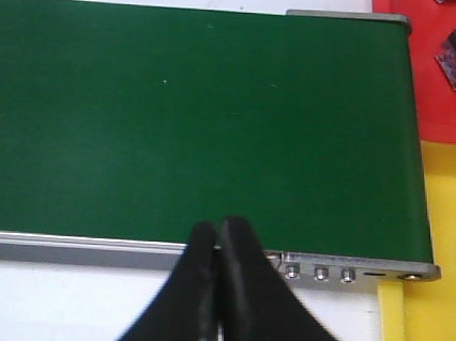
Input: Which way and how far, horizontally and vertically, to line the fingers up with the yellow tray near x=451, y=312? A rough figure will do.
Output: Right by 14 centimeters, then down by 15 centimeters.
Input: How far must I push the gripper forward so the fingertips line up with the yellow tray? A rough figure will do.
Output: 16 centimeters.
